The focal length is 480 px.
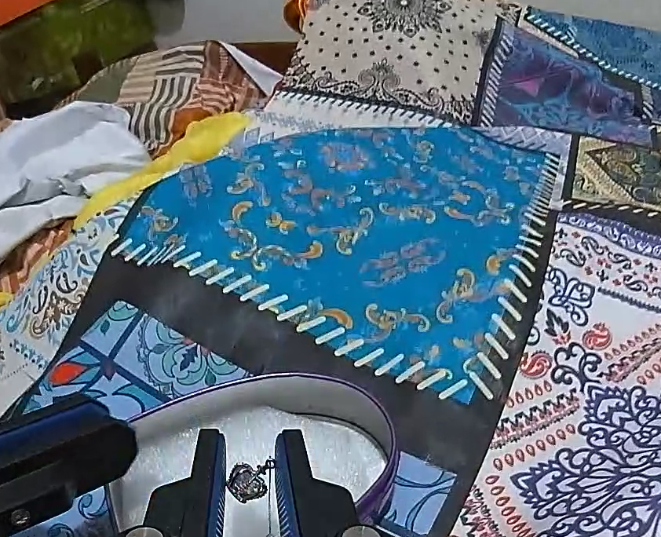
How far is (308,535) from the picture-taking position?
0.260ft

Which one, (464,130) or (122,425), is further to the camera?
(464,130)

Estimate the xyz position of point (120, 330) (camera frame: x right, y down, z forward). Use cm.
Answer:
(-10.0, 2.9, 21.5)

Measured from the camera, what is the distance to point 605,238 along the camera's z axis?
241mm

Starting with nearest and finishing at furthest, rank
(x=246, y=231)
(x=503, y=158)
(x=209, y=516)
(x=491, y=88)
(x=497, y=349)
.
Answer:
(x=209, y=516) < (x=497, y=349) < (x=246, y=231) < (x=503, y=158) < (x=491, y=88)

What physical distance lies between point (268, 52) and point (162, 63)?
24.1cm

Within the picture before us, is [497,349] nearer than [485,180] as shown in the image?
Yes

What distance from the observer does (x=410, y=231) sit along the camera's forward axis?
0.845ft

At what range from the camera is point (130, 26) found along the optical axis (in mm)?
1413

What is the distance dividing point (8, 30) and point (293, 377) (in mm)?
1542

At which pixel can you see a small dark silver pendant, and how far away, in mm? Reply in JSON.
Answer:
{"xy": [247, 484], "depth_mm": 147}

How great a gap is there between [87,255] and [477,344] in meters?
0.22

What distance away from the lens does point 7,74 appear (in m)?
1.28

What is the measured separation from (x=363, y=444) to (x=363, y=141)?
22.3 cm

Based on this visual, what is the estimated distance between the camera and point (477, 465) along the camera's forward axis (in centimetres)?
17.2

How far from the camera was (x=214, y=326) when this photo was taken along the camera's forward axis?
0.22 metres

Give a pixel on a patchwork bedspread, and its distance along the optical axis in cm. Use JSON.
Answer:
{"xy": [336, 248], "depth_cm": 25.2}

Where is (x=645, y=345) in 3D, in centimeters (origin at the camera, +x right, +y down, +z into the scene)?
(15.1, 3.0, 19.2)

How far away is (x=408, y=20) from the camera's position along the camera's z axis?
0.49m
